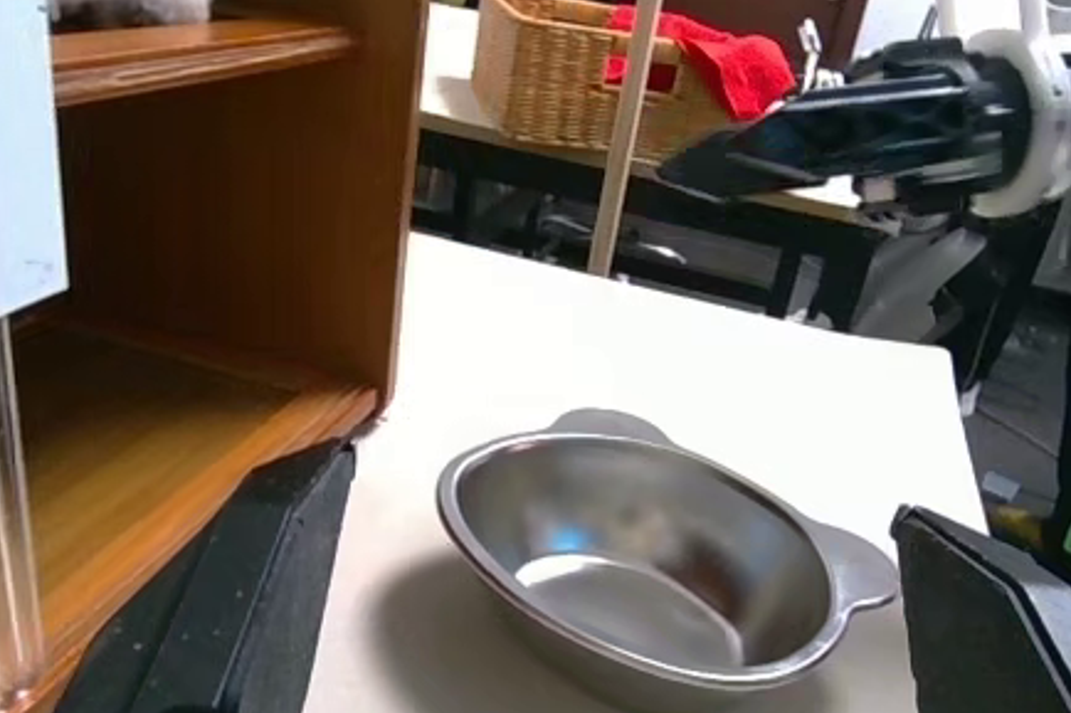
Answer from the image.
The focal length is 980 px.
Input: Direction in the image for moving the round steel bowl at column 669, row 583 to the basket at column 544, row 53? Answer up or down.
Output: Up.
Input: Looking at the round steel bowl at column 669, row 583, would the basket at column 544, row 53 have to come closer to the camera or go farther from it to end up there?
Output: Closer.
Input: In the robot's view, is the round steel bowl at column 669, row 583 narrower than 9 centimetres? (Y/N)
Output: N.
